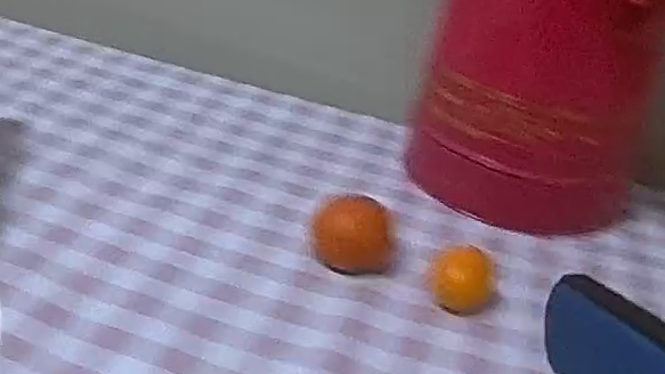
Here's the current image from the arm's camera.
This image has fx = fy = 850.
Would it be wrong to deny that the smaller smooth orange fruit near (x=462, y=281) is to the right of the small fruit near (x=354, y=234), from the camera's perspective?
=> yes
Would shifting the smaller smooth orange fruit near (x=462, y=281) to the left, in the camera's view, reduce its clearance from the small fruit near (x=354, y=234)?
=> yes
